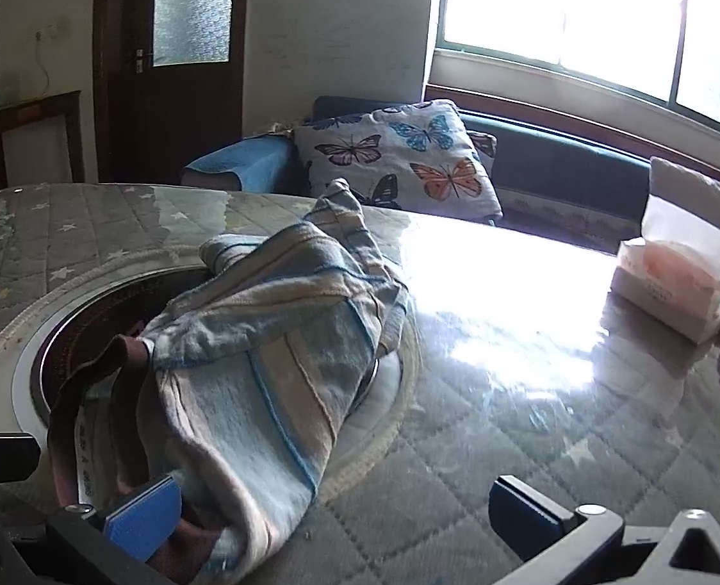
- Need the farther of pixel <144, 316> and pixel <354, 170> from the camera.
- pixel <354, 170>
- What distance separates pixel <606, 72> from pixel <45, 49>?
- 307 cm
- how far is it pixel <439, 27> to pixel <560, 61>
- 69 cm
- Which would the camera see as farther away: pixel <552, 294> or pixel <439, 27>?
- pixel <439, 27>
